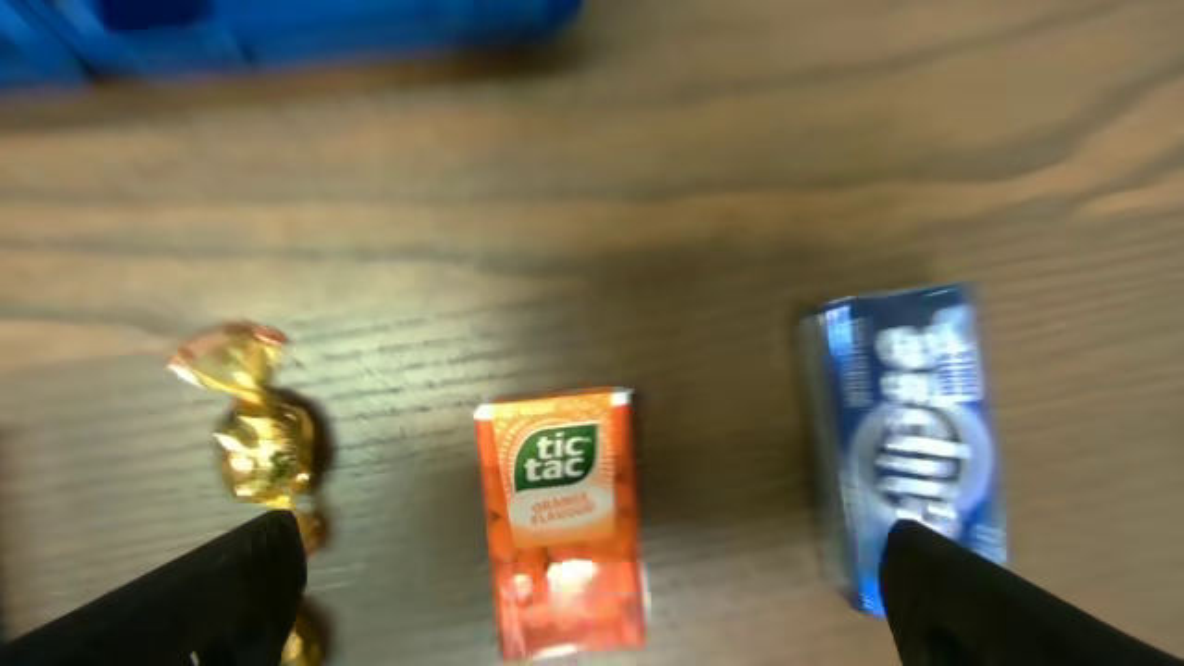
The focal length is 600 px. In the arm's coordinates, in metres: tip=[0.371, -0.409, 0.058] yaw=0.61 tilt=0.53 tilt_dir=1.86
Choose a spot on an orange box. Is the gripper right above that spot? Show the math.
Orange box: at (559, 518)
Where the gripper would land: (557, 490)
Offset right in the image: about 0.000 m
Offset up in the image: about -0.007 m
Image right, in the arm's axes = (cos(yaw), sin(yaw)) = (cos(0.61), sin(0.61)) = (0.820, 0.573)
Image up, in the arm's axes = (-sin(yaw), cos(yaw)) = (-0.573, 0.820)
Move = offset right * image right + offset up * image up = 0.000 * (0.820, 0.573) + (-0.007) * (-0.573, 0.820) = (0.004, -0.006) m
New position = tip + move = (0.371, -0.409) + (0.004, -0.006) = (0.375, -0.415) m
Length of the move = sqrt(0.004^2 + (-0.006)^2) = 0.007 m
Lined up (within 0.02 m)? 0.007 < 0.02, so yes
